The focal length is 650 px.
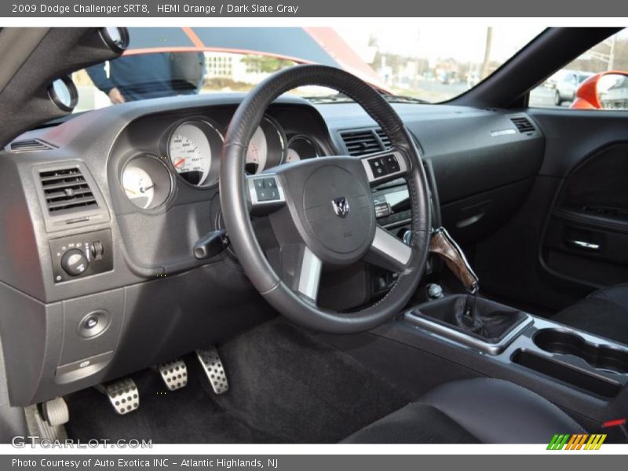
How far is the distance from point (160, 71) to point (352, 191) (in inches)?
35.9

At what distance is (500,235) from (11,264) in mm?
2463

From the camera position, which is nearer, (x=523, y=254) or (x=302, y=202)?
(x=302, y=202)

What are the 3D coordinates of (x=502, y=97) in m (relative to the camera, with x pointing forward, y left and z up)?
(3.37, -0.97, 0.71)

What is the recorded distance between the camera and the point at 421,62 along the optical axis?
117 inches

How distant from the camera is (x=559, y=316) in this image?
7.55 ft

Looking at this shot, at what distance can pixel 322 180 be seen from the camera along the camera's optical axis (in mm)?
1597

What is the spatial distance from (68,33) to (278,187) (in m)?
0.56

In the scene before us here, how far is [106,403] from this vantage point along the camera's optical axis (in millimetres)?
2178

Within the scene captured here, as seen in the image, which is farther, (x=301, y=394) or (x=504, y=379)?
(x=301, y=394)

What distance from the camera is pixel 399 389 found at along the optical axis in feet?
6.60

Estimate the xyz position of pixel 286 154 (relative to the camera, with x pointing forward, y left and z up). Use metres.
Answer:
(1.97, 0.08, 0.24)

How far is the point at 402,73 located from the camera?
303cm

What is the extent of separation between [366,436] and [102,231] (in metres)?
0.78

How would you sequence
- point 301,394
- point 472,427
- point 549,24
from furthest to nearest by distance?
1. point 549,24
2. point 301,394
3. point 472,427

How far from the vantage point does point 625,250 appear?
2875mm

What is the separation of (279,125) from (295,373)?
2.86 ft

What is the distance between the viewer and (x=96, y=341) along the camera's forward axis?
1706mm

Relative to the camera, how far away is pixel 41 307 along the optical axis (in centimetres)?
155

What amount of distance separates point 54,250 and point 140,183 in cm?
30

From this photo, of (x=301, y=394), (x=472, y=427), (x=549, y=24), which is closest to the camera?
(x=472, y=427)

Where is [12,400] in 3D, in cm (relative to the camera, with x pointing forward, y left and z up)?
(176, 81, -45)

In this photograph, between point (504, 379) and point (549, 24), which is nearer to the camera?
point (504, 379)
